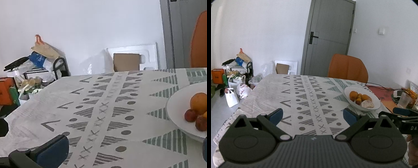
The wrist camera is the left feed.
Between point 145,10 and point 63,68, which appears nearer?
point 145,10

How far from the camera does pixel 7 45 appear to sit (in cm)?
233.5

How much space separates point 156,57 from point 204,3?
0.642 m

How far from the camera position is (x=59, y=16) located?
197.8 cm

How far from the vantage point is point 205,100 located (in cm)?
35.5

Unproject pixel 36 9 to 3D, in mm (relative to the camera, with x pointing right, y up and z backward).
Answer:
(-719, 775, -2025)

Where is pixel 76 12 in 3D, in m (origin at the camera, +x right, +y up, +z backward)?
(-0.270, 0.678, -1.903)

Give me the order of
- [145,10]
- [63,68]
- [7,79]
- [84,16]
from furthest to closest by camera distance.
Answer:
[7,79] → [63,68] → [84,16] → [145,10]

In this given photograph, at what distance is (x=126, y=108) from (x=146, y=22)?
4.717 ft

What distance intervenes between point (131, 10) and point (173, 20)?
14.39 inches

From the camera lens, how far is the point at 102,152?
1.129 ft

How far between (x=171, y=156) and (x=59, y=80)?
0.534 m

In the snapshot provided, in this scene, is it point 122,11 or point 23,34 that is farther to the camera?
point 23,34

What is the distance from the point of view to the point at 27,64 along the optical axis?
2.093 metres

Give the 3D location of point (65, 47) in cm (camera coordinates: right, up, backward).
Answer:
(-38.7, 36.5, -208.9)

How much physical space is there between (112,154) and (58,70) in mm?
1763

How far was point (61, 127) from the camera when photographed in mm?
440

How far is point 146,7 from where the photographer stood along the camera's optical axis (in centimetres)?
167.5

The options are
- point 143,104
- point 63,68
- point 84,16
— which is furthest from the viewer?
point 63,68

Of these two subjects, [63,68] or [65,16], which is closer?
[65,16]

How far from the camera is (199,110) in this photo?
0.357m

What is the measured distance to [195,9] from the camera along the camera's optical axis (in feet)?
5.028

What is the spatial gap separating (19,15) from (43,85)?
2.865 ft
